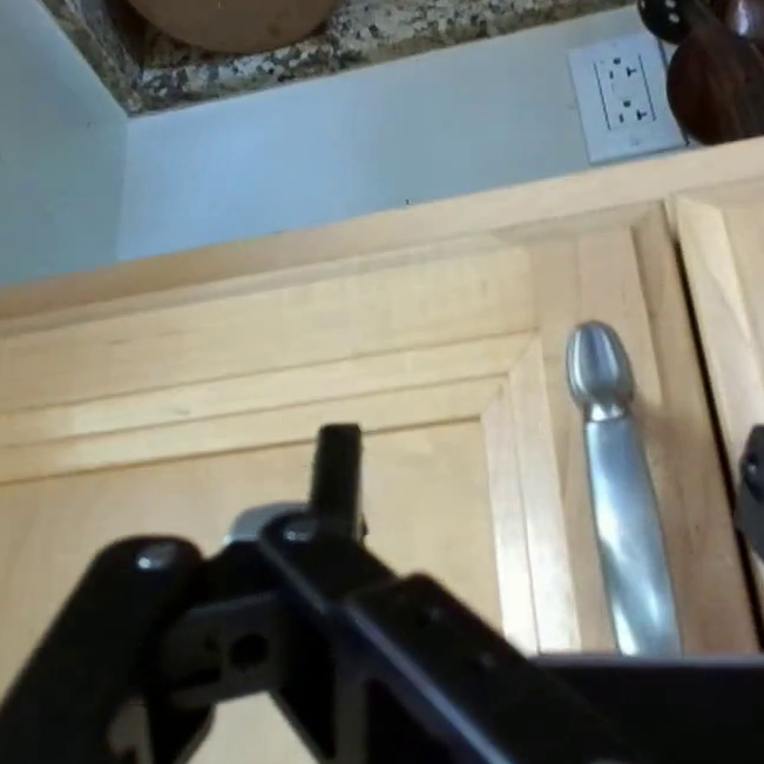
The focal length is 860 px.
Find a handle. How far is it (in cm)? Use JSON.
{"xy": [601, 384], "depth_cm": 21.9}
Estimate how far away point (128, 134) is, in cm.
75.9
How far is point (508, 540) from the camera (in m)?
0.227
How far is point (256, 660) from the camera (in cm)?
11.7
